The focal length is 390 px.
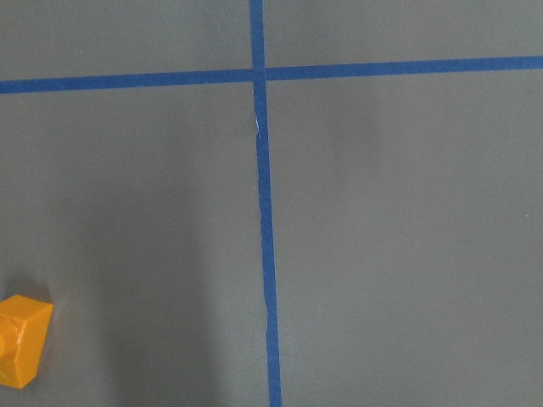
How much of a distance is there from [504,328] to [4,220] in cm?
41.9

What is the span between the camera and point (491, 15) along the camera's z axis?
314mm

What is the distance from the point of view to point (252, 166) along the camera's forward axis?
0.31 meters

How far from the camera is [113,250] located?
0.32 metres

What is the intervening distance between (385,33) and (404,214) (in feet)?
0.48

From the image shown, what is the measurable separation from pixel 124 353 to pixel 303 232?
0.578ft

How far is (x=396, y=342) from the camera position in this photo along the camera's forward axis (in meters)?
0.33

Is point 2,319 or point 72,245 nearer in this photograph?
point 2,319

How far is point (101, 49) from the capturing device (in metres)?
0.30

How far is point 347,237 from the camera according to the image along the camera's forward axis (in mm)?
320

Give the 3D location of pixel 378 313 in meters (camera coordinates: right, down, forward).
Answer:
(0.088, 0.092, 0.325)

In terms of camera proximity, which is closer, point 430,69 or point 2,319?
point 2,319

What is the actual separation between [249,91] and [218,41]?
4.6 centimetres

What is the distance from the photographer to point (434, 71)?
0.32 meters

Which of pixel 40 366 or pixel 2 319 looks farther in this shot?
pixel 40 366

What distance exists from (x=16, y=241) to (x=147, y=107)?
0.15 meters

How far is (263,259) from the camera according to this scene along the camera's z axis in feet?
1.05

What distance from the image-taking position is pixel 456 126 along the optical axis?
0.32m

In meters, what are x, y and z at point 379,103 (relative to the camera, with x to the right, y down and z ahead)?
(0.086, -0.079, 0.315)

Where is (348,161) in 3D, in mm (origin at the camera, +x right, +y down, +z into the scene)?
(61, -33, 317)

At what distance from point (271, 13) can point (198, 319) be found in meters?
0.25
